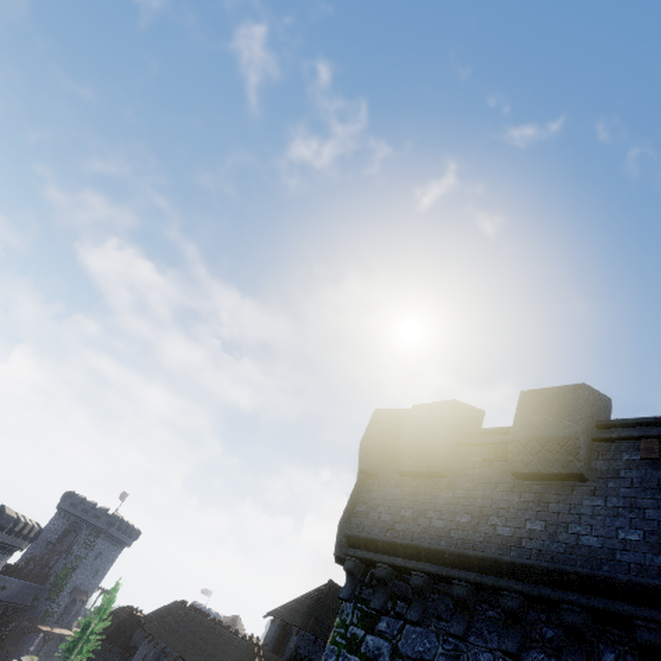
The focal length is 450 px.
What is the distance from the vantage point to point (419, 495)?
9.87 metres

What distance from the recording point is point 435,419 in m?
10.4

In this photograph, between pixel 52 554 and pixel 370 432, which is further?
pixel 52 554

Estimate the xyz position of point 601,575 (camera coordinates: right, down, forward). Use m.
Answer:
(4.03, 3.65, 6.28)

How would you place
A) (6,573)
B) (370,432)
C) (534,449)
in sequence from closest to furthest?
1. (534,449)
2. (370,432)
3. (6,573)

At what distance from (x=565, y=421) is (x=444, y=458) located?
110 inches

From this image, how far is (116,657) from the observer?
51.0 meters

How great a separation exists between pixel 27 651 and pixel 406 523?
8605 centimetres

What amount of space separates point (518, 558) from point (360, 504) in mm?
4444

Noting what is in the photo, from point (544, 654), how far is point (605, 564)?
5.61 feet

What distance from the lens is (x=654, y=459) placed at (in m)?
6.88

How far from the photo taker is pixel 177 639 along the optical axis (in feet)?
136

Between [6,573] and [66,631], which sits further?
[66,631]

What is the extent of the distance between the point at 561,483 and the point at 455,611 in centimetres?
302

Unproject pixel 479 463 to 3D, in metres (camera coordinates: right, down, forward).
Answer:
(3.22, 2.91, 9.31)

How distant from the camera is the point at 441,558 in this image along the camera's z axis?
8454mm

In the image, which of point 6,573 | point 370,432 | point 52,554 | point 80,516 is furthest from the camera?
point 80,516

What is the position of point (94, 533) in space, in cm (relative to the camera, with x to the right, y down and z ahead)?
(-3951, 3482, 7745)

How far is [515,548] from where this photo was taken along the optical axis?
752 centimetres

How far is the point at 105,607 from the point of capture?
1887 inches

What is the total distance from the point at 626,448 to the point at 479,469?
285cm

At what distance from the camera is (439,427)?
33.3 ft

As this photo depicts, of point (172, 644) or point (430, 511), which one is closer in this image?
point (430, 511)
